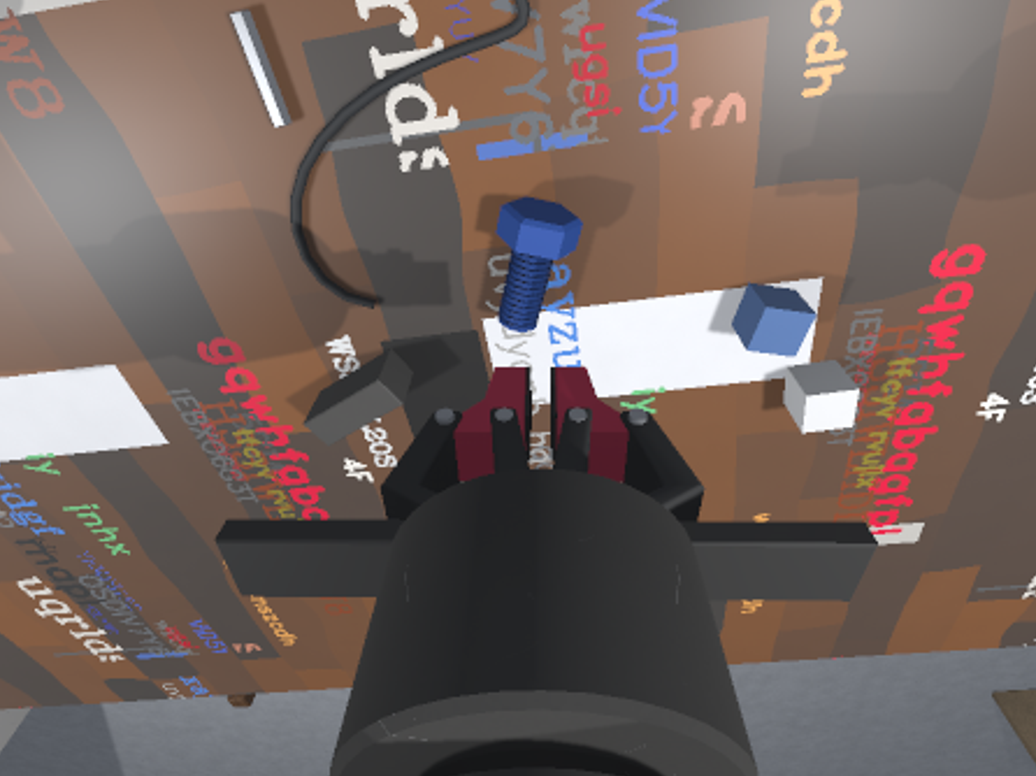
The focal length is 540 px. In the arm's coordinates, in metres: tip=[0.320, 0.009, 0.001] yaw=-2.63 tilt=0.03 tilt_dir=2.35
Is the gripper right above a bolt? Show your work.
Bolt: pixel (530, 270)
Spot straight below the gripper: (538, 264)
Gap right in the picture ≈ -0.004 m
Gap up in the picture ≈ -0.001 m
Picture right, in the arm's axes = (cos(yaw), sin(yaw)) = (cos(-2.63), sin(-2.63)) = (-0.872, -0.490)
Picture up, in the arm's axes = (-sin(yaw), cos(yaw)) = (0.490, -0.872)
Move = gap right * picture right + gap up * picture up = -0.004 * (-0.872, -0.490) + (-0.001) * (0.490, -0.872) = (0.003, 0.003) m
Goal = tip + move = (0.320, 0.009) + (0.003, 0.003) = (0.323, 0.012) m
Length of the move = sqrt(0.003^2 + 0.003^2) = 0.004 m
Lined up (within 0.02 m)? 0.004 < 0.02, so yes
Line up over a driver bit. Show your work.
Driver bit: pixel (261, 68)
Spot straight below the gripper: (538, 264)
Gap right in the picture ≈ -0.107 m
Gap up in the picture ≈ 0.079 m
Picture right, in the arm's axes = (cos(yaw), sin(yaw)) = (cos(-2.63), sin(-2.63)) = (-0.872, -0.490)
Picture up, in the arm's axes = (-sin(yaw), cos(yaw)) = (0.490, -0.872)
Move = gap right * picture right + gap up * picture up = -0.107 * (-0.872, -0.490) + 0.079 * (0.490, -0.872) = (0.132, -0.016) m
Goal = tip + move = (0.320, 0.009) + (0.132, -0.016) = (0.452, -0.007) m
Length of the move = sqrt(0.132^2 + (-0.016)^2) = 0.133 m
Lined up to begin with (within 0.02 m)? 0.133 >= 0.02, so no
